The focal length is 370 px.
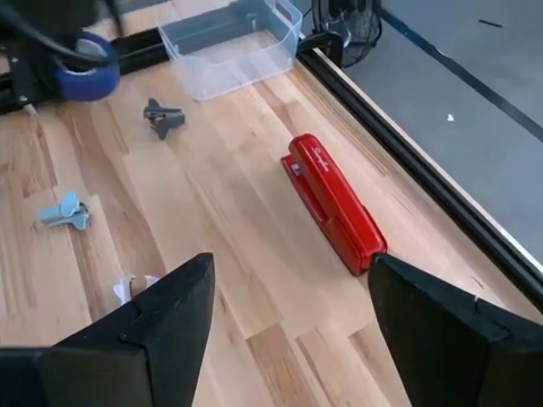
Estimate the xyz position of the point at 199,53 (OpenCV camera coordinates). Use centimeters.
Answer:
(-12.4, -25.7, 62.1)

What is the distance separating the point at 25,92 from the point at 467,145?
5.520ft

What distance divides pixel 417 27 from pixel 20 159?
231.8 cm

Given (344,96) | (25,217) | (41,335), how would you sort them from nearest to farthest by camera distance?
(41,335) → (25,217) → (344,96)

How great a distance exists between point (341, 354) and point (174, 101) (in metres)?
0.424

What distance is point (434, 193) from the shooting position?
0.448 meters

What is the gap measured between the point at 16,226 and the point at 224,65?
346 millimetres

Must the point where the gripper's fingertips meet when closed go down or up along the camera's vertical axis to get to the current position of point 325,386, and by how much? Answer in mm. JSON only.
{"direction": "down", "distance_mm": 150}

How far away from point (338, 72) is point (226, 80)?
0.577ft

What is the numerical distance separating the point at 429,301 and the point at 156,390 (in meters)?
0.055

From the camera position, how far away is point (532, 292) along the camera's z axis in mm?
377

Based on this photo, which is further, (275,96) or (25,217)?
(275,96)

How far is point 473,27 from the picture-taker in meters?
2.190

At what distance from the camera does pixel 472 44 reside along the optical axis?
82.46 inches

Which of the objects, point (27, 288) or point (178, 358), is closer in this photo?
point (178, 358)

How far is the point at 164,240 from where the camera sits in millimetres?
422

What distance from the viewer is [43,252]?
41.3cm

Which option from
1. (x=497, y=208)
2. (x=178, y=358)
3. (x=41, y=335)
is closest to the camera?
(x=178, y=358)

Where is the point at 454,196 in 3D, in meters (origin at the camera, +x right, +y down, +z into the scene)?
(0.218, -0.009, 0.440)

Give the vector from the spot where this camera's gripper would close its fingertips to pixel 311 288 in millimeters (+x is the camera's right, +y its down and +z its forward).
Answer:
(35, 72, 279)

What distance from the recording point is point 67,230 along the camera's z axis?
1.412 feet

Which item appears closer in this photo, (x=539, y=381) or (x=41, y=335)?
(x=539, y=381)

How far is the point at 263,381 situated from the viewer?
0.338 meters

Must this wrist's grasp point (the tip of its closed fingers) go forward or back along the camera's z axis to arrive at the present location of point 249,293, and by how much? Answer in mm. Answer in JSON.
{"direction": "forward", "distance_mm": 277}

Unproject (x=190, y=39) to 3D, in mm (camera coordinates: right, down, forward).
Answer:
(-141, -286, 629)

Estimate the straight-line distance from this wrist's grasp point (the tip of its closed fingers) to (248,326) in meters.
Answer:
0.280

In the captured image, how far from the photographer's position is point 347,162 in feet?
1.594
